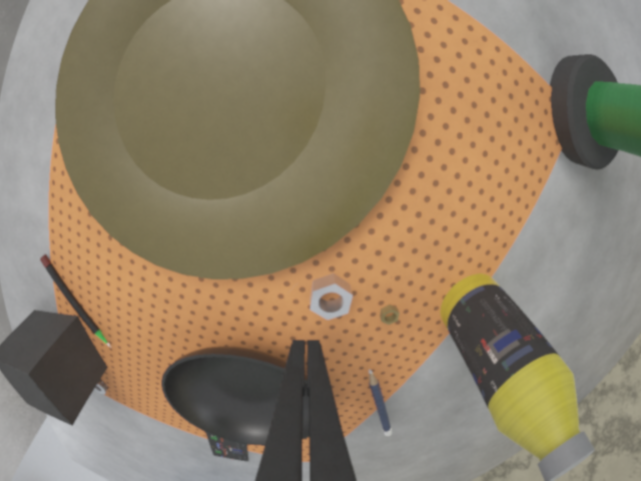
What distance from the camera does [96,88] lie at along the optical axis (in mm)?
121

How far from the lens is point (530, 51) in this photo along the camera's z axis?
0.128 meters

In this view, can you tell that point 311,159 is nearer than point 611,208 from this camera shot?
Yes

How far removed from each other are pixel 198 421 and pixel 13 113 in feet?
1.110

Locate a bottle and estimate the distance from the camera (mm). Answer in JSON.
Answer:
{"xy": [517, 374], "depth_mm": 114}

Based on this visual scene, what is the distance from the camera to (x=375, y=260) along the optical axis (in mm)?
185

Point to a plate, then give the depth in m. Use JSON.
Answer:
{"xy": [235, 125], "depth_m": 0.143}

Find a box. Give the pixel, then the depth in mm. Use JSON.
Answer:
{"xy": [51, 364], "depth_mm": 153}

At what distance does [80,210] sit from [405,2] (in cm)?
26.3

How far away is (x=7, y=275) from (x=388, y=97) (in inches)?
16.75

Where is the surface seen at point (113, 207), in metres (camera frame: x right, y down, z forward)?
(-0.134, -0.021, 0.150)

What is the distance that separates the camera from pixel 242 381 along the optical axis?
228mm

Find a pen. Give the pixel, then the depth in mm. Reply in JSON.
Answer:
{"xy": [71, 298], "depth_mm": 187}

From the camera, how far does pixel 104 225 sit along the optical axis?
152 mm

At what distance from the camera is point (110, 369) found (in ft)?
0.771

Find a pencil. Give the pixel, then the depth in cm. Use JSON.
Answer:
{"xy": [380, 403], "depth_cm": 24.1}

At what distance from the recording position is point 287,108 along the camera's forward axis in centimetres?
14.1

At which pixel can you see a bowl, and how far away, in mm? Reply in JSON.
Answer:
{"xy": [228, 392], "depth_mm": 236}

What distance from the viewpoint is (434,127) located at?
0.494 feet

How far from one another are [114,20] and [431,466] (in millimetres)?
679

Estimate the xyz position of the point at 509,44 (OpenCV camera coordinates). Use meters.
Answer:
(0.127, -0.129, 0.128)

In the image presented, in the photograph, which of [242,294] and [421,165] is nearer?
[421,165]
